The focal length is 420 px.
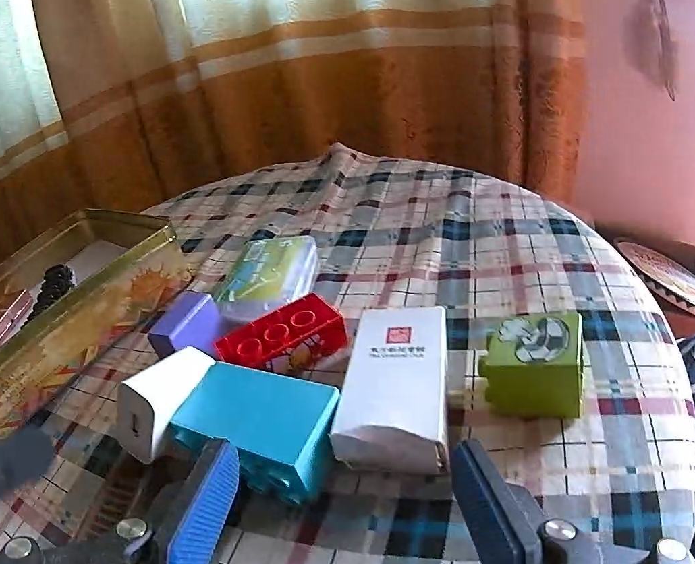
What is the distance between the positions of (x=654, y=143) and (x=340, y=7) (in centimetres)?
62.9

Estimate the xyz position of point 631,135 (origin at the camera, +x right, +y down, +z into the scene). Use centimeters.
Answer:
(54.0, -30.4, 62.6)

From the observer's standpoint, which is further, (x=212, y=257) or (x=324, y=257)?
(x=212, y=257)

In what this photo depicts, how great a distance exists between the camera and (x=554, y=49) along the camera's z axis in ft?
1.55

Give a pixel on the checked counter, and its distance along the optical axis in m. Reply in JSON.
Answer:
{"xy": [474, 253], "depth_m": 0.273}

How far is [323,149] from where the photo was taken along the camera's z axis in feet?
2.30

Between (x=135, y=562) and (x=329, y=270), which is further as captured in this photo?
(x=329, y=270)

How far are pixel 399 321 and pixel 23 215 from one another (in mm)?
1261

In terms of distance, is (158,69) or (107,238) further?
(158,69)

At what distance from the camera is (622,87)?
1.917 feet

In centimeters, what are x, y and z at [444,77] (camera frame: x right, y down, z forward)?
(15.6, -34.0, 60.9)

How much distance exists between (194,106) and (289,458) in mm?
736

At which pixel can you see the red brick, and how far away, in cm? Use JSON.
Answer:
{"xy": [281, 337], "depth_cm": 20.3}

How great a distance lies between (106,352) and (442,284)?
235 millimetres

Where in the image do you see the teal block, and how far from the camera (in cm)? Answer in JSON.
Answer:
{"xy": [264, 421], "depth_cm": 14.9}

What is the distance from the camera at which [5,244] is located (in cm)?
105.5

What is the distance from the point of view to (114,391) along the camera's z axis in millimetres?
222

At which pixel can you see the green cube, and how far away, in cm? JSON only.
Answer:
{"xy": [534, 364], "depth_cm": 14.2}

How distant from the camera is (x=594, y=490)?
0.384 feet

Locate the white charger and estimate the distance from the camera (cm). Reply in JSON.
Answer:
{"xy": [156, 401], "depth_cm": 14.7}

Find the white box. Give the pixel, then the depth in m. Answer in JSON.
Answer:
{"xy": [396, 387], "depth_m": 0.157}

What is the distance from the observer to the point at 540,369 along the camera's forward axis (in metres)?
0.14

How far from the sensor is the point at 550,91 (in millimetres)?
509
